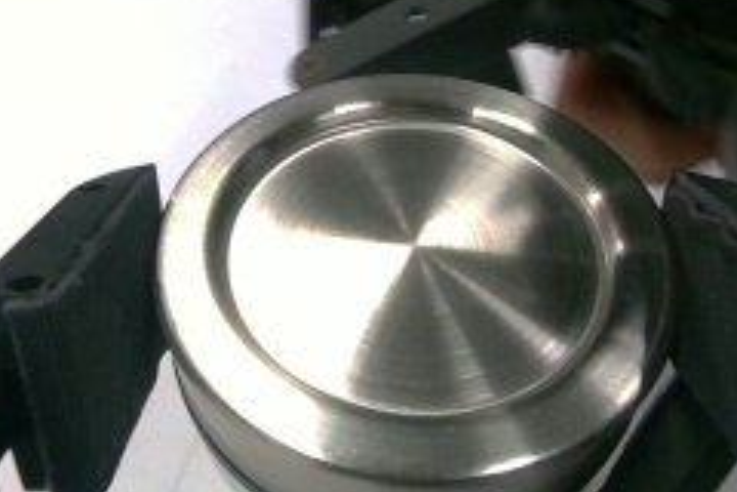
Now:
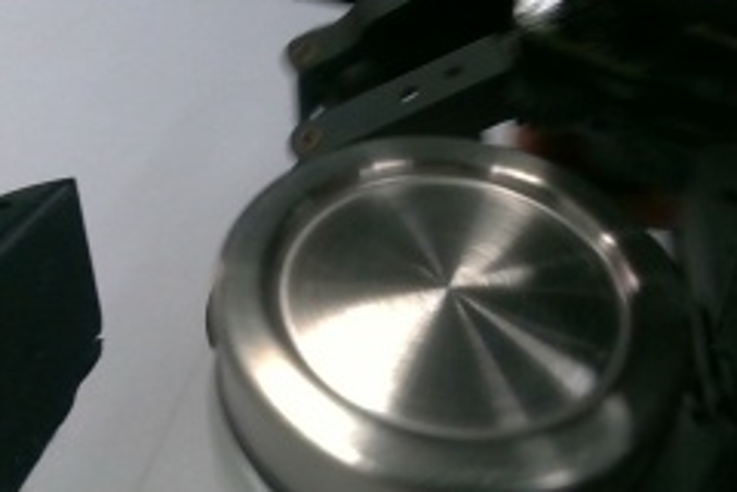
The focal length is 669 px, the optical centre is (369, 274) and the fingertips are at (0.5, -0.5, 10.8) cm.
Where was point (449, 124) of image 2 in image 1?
[472, 43]
